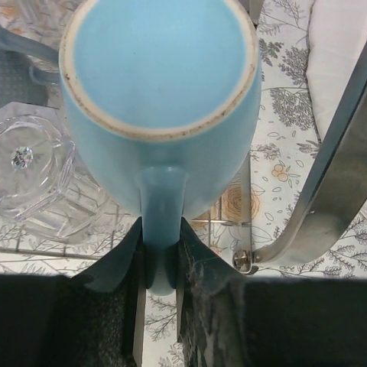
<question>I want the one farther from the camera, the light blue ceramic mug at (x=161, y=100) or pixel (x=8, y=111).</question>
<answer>Pixel (x=8, y=111).</answer>
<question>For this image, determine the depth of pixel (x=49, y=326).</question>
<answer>0.030 m.</answer>
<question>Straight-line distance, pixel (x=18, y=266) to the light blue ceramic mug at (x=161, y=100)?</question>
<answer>0.260 m.</answer>
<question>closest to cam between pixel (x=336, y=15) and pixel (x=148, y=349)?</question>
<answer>Pixel (x=148, y=349).</answer>
